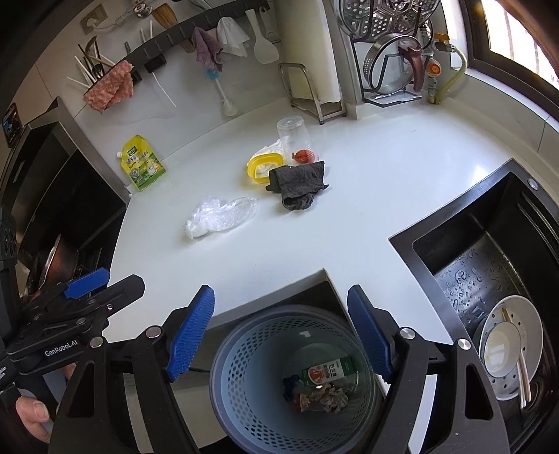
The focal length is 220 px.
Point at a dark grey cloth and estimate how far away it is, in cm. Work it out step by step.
Position in the image: (297, 185)
Edges: (268, 190), (323, 183)
Size in the image = √((323 − 268)² + (190 − 183)²) = 55 px
Physical size ≈ 9.7 cm
Depth = focal length × physical size / size in the image = 220 × 9.7 / 55 = 38.8 cm
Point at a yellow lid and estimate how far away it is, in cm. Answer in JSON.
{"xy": [268, 158], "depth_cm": 42.5}
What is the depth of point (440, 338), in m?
0.168
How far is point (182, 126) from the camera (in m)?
0.581
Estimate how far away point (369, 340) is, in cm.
8.1
